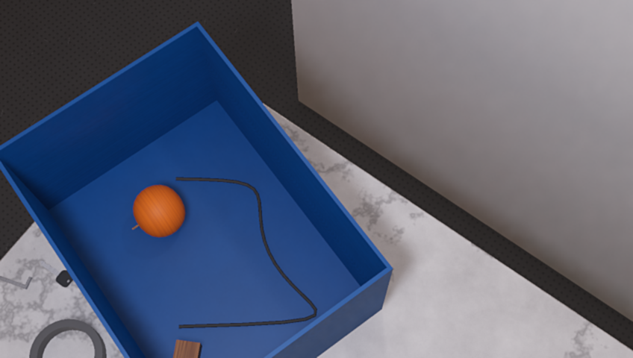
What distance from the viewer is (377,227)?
4.141ft

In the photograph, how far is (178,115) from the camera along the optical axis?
1.291 m

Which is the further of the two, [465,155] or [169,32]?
[169,32]

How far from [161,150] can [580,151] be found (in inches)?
26.07

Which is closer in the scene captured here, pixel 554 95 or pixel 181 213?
pixel 181 213

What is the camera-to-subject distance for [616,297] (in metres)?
1.819

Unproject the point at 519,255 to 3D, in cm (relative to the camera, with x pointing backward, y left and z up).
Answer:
(-192.3, -43.7, -16.5)

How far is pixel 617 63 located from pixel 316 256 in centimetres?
48.1

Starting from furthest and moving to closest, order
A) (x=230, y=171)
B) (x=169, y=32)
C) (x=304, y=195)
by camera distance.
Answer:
1. (x=169, y=32)
2. (x=230, y=171)
3. (x=304, y=195)

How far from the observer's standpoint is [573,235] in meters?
1.709

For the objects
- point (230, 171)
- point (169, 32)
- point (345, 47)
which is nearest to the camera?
point (230, 171)

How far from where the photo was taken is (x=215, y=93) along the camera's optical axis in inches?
51.48

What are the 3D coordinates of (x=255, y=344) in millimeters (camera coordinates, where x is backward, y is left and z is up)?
(-1204, 82, -224)

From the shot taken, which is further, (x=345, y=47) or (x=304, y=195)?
(x=345, y=47)

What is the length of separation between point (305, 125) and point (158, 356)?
929 mm

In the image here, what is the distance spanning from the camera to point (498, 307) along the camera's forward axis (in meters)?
1.221

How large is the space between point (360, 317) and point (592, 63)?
1.538 feet

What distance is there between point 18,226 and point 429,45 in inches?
40.35

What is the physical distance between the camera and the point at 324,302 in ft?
4.012

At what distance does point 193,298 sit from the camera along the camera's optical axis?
122.7cm

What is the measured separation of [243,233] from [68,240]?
24.7cm

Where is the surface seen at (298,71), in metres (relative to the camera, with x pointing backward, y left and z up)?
(-1.917, 0.039, 0.230)

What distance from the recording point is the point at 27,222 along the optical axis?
6.435 ft
